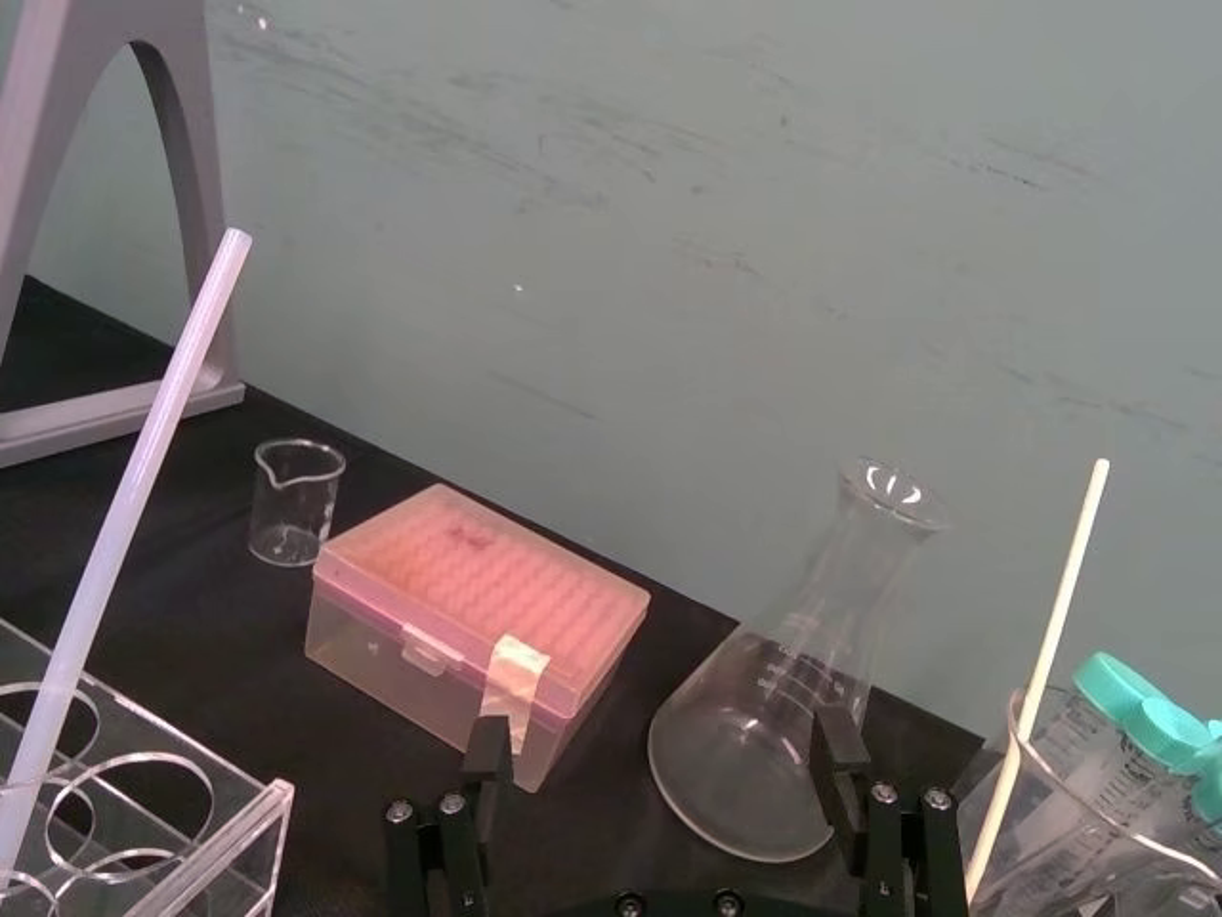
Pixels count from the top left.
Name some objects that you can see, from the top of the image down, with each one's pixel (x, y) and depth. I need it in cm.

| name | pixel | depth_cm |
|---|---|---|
| gray plastic stand | [62, 48] | 29.3 |
| small glass beaker | [296, 480] | 32.7 |
| pink pipette tip box | [413, 604] | 27.2 |
| glass erlenmeyer flask | [728, 749] | 28.3 |
| small glass beaker | [1056, 853] | 23.9 |

